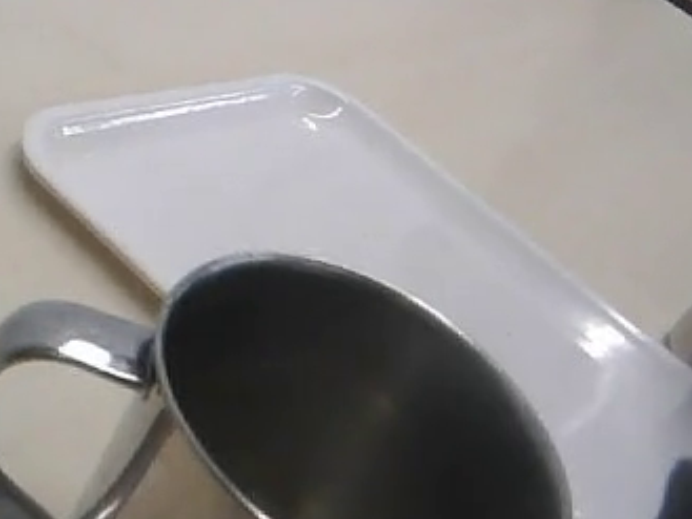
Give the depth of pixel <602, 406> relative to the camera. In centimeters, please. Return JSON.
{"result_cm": 38.6}
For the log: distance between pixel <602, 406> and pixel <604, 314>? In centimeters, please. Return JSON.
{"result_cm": 5.9}
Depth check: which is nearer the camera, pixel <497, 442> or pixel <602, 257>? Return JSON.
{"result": "pixel <497, 442>"}
